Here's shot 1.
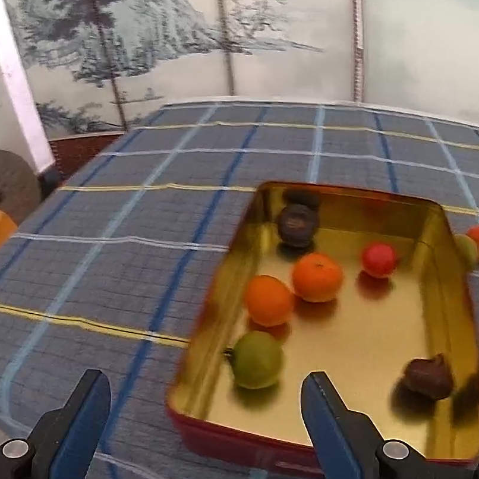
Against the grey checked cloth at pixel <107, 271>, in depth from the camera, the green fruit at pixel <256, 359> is closer.
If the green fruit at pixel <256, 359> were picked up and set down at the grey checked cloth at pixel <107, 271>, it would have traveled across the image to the left.
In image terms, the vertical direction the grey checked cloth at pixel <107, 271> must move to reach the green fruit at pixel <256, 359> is down.
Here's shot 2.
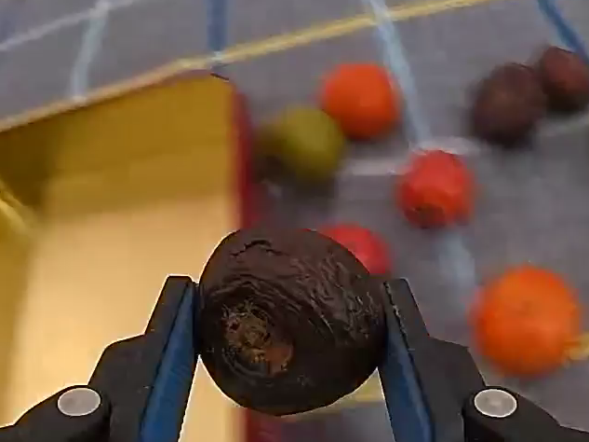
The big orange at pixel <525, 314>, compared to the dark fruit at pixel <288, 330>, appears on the right side in the image.
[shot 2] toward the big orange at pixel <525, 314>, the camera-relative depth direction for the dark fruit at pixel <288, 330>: farther
